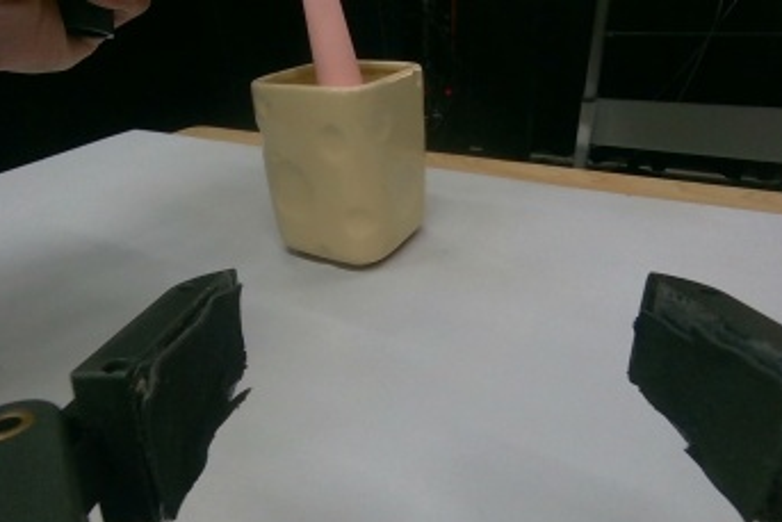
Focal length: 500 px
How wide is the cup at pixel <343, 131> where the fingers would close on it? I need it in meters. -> approximately 0.097 m
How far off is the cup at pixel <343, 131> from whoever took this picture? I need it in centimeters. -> approximately 26.1 cm
